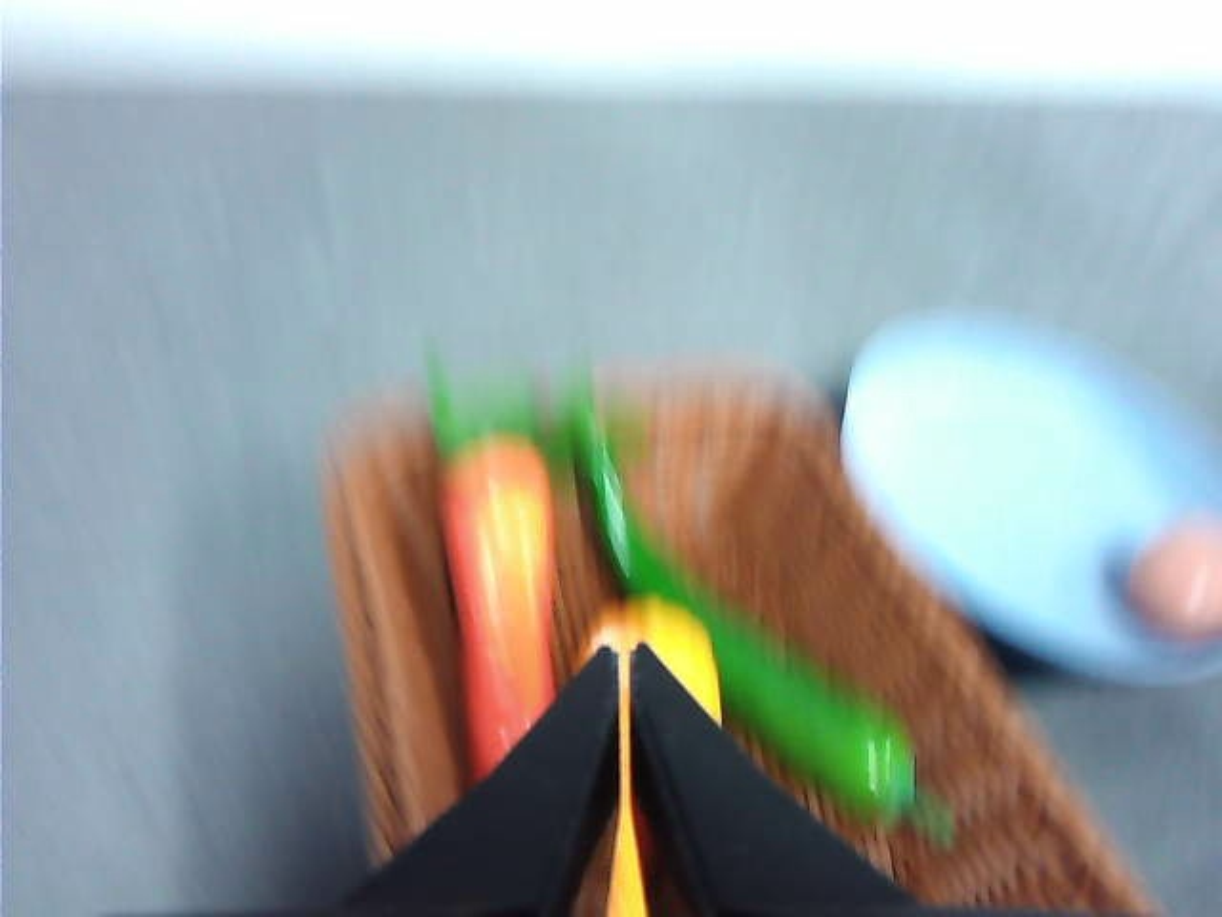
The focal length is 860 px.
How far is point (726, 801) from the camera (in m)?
0.08
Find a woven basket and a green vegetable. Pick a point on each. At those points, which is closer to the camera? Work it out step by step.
Woven basket: at (736, 478), depth ≈ 37.3 cm
Green vegetable: at (829, 734), depth ≈ 27.7 cm
Compare the depths: 27.7 < 37.3
Answer: green vegetable
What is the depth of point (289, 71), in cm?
59.9
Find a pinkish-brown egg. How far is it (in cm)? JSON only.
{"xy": [1177, 572], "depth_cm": 40.2}
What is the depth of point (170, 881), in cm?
25.4
